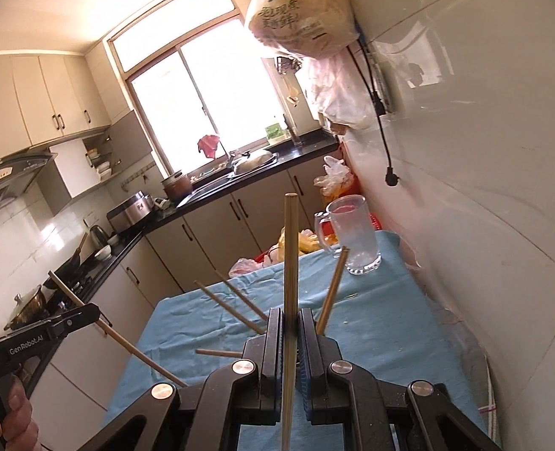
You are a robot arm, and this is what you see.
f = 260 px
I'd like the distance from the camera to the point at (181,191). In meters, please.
1.94 metres
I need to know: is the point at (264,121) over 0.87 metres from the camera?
Yep
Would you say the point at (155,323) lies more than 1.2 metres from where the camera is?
Nope
